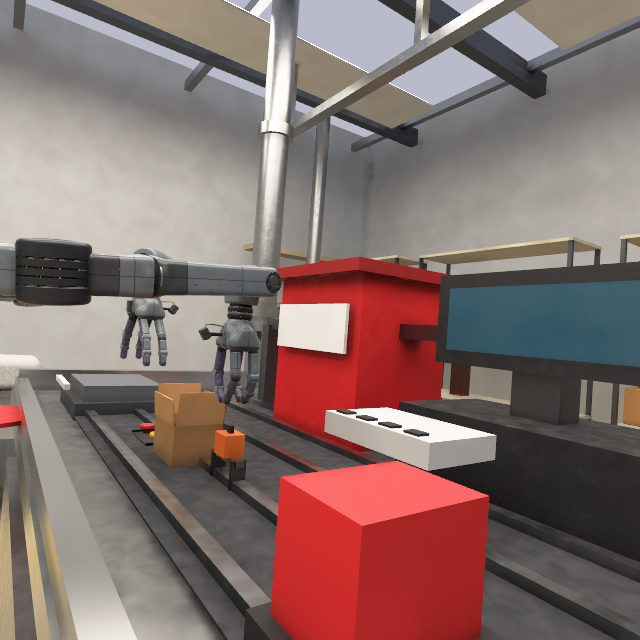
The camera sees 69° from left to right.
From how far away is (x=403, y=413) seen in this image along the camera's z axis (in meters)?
1.12

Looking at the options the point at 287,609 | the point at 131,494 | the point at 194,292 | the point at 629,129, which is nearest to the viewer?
the point at 287,609

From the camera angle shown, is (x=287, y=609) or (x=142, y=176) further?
(x=142, y=176)

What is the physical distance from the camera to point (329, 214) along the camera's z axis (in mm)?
6467

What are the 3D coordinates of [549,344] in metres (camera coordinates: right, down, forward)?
(0.551, 0.059, 1.106)

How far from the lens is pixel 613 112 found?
4.11 meters

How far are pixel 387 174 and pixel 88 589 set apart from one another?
654.6 cm

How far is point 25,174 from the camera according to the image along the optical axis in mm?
4412

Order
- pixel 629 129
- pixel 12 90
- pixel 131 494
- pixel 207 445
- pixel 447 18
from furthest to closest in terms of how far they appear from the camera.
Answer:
pixel 12 90 → pixel 629 129 → pixel 447 18 → pixel 207 445 → pixel 131 494

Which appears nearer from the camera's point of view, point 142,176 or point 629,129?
point 629,129

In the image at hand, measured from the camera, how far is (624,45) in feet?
13.38

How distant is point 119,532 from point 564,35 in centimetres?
440.4

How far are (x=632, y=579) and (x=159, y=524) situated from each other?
80.9 centimetres

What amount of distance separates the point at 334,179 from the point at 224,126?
1694 mm

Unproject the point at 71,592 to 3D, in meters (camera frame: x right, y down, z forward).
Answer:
(-0.289, 0.317, 0.536)

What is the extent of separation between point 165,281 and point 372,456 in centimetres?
89.0

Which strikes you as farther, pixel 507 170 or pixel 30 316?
pixel 507 170

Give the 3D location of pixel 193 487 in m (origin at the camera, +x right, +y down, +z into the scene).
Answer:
(-0.284, 0.376, 1.033)

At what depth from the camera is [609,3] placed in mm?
3217

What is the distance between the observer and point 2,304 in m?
4.33

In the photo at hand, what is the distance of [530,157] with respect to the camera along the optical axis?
4.74m

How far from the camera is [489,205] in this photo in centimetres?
509.6

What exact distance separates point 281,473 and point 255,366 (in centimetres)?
32.3
